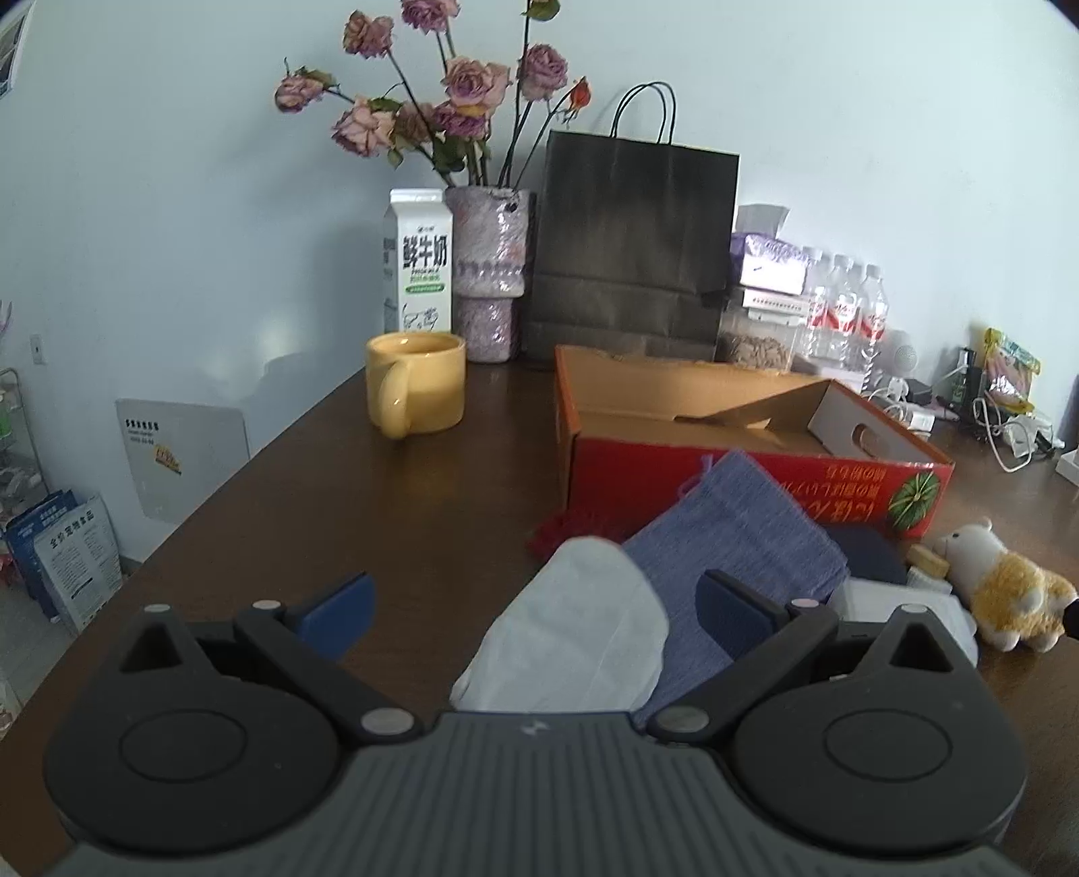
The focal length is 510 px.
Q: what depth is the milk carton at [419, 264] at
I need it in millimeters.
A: 574 millimeters
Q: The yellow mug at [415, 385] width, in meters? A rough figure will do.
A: 0.09 meters
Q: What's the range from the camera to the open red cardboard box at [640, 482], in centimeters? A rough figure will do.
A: 31 centimeters
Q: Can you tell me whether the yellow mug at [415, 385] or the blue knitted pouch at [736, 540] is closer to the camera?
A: the blue knitted pouch
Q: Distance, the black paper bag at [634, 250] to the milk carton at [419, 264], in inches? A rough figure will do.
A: 11 inches
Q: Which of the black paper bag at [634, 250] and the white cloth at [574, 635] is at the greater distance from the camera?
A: the black paper bag
